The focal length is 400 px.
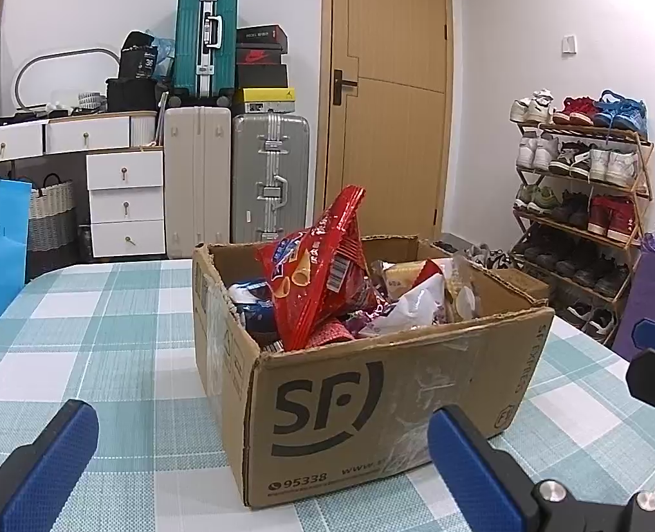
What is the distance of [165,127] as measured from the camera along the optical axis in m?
1.960

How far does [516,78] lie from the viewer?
249.5 cm

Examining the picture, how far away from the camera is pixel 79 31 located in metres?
1.814

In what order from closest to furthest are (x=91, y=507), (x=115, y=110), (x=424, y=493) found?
(x=91, y=507), (x=424, y=493), (x=115, y=110)

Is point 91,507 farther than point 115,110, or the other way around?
point 115,110

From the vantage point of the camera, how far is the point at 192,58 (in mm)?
1908

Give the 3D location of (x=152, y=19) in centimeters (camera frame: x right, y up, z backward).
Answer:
(-102.1, 159.3, -197.9)

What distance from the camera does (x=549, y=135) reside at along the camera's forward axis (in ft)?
7.024

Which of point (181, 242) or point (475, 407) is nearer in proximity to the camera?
point (475, 407)

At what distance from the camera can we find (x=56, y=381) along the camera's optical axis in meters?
0.347

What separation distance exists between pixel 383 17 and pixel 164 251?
2.365 m

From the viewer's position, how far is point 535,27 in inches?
87.57

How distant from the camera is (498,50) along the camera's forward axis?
2.586m

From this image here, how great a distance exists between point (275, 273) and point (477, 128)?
10.410 feet

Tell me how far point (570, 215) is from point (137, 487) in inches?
98.60

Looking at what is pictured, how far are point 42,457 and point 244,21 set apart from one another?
2.756 m

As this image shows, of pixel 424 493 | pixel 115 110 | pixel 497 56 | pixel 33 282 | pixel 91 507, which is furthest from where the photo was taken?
pixel 497 56

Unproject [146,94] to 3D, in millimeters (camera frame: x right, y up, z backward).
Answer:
(-1012, 1022, -1985)

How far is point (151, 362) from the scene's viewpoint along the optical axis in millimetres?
415

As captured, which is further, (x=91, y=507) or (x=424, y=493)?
(x=424, y=493)

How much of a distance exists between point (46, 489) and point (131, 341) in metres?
0.431

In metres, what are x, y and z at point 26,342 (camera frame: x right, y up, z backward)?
(-0.390, -0.098, -0.402)

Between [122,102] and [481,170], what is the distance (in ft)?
8.678
